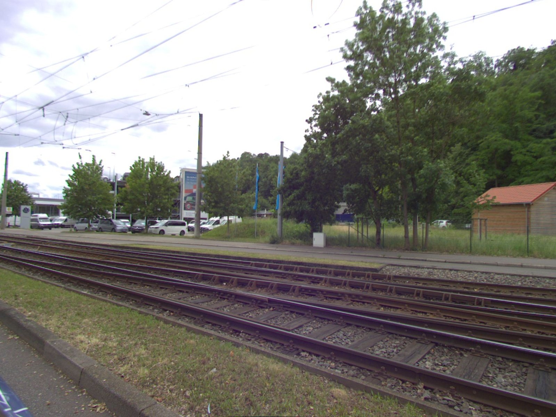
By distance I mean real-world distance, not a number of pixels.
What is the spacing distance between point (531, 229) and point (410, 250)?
15411mm

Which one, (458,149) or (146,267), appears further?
(458,149)

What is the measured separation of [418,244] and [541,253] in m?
5.90

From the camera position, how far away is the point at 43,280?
25.7 feet

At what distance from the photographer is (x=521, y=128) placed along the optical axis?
51.5 meters

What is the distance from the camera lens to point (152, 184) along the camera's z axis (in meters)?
35.9

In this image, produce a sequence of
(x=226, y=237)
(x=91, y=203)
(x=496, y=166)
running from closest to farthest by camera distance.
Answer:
(x=226, y=237) < (x=91, y=203) < (x=496, y=166)

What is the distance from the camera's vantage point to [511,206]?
31.1m

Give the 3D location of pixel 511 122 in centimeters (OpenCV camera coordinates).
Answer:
(3396, -1211, 5150)

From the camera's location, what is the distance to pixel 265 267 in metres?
12.1

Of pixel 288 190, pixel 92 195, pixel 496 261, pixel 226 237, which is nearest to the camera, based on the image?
pixel 496 261

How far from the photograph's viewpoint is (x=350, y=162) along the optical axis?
2004cm

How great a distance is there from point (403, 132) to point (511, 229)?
16587 millimetres

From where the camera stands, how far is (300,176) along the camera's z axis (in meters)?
24.9

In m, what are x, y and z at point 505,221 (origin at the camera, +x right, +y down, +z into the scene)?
(20.27, 1.11, 31.64)

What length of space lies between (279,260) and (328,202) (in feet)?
38.4

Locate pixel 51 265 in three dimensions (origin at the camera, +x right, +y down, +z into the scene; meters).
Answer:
(-7.28, 1.78, 10.95)

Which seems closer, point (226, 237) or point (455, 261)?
point (455, 261)

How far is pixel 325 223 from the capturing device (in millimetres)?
27065

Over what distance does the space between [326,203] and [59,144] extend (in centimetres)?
1728

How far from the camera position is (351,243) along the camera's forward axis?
2419 centimetres

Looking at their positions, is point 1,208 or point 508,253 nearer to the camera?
point 508,253

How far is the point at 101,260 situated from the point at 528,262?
735 inches
